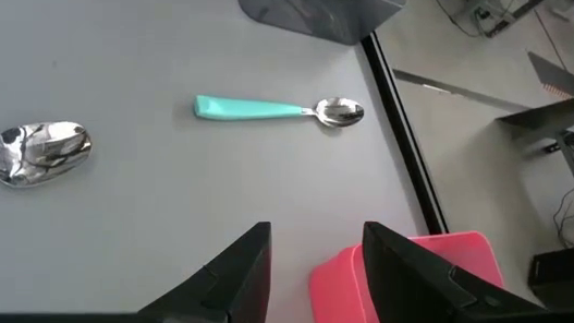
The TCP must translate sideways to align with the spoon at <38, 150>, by 0.167m to the left.
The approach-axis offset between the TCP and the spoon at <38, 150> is 0.111m.
